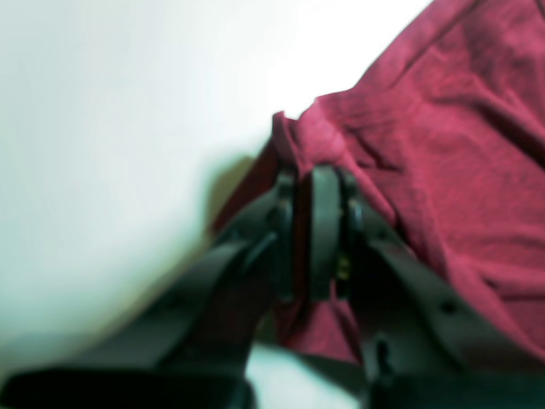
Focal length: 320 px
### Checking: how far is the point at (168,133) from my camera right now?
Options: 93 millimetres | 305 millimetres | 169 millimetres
169 millimetres

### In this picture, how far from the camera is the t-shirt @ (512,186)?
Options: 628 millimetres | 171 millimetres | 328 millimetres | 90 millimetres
171 millimetres

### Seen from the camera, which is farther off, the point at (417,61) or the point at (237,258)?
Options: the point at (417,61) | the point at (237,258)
the point at (417,61)

